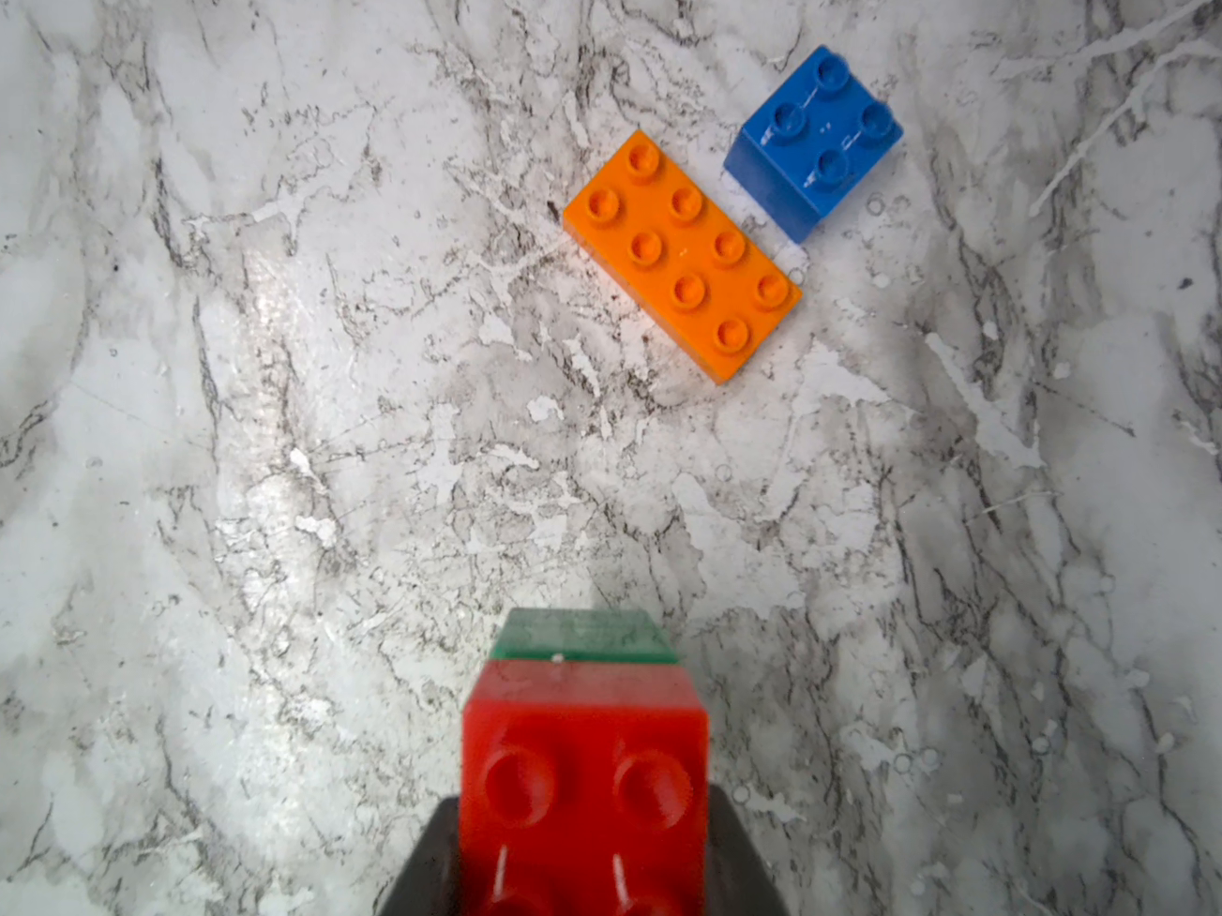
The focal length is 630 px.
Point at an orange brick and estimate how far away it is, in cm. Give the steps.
Pixel: (644, 219)
Edges: (597, 174), (763, 340)
Size in pixels = sqrt((763 - 597)^2 + (340 - 174)^2) = 235 px
Actual size: about 6.3 cm
Distance = focal length * actual size / size in pixels = 630 * 6.3 / 235 = 16.9 cm
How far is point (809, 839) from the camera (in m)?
0.180
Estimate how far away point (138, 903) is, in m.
0.175
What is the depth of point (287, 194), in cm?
18.2
